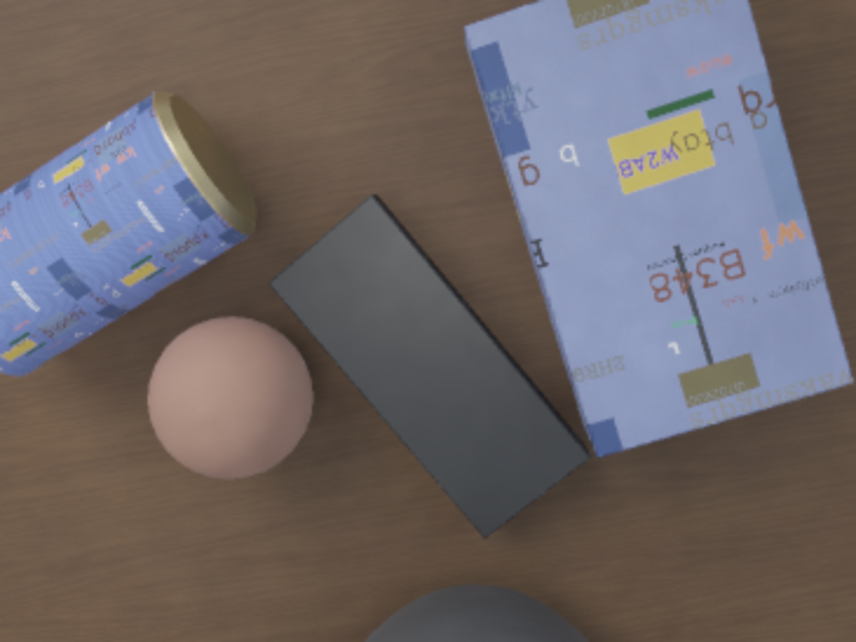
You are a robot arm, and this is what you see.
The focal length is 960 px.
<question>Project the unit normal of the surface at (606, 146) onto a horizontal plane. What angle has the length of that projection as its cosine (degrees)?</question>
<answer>About 90 deg</answer>
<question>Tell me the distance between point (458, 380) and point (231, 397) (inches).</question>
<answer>About 4 in</answer>
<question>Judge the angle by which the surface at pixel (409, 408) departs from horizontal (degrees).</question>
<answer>About 0 deg</answer>
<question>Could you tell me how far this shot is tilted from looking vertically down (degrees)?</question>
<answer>About 8 deg</answer>
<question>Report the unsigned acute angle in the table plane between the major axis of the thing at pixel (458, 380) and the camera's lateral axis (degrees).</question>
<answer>About 50 deg</answer>
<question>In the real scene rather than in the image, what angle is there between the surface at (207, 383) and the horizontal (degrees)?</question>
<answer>About 22 deg</answer>
